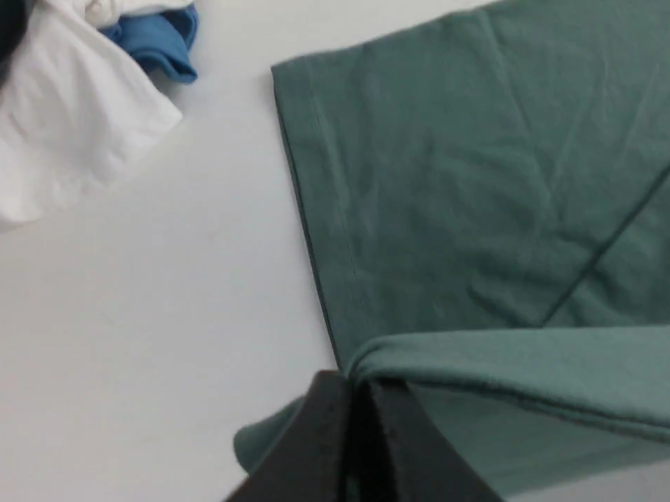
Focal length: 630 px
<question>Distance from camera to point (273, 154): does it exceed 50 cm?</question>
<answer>nope</answer>
